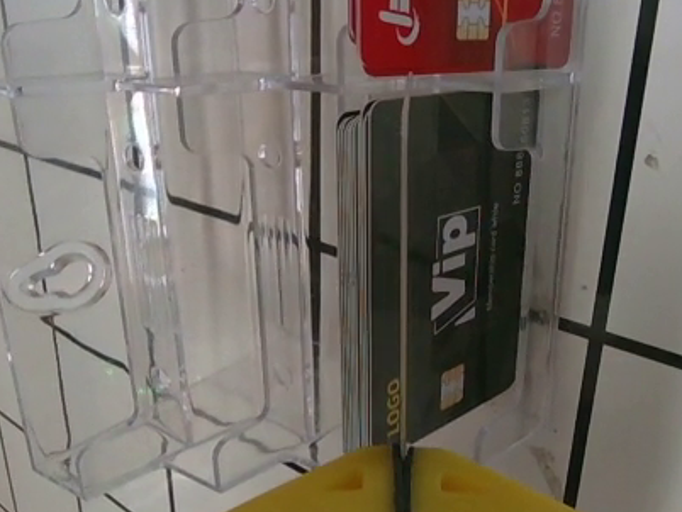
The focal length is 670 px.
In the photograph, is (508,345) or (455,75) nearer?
(455,75)

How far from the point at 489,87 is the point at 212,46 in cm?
12.5

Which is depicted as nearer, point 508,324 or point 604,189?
point 604,189

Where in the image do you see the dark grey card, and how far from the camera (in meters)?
(440, 287), 0.159 meters

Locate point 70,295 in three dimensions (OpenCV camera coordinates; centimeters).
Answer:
(-14.1, 2.1, 36.4)

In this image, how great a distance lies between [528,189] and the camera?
170mm

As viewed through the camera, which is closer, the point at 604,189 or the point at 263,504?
the point at 263,504

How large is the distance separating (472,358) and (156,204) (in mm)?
166

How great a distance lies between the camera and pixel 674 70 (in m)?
0.142

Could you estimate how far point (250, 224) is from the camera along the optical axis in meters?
0.252

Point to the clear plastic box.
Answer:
[143, 168]

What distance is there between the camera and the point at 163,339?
1.034 ft

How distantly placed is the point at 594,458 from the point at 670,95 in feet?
0.331

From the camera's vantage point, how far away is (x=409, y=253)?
0.150 metres

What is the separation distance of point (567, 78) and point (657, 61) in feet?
0.070

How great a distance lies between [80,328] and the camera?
1.201 feet

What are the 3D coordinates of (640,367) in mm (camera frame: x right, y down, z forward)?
(77, 29, 167)

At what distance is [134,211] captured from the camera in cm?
30.0

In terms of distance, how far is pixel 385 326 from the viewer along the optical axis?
15.1 cm
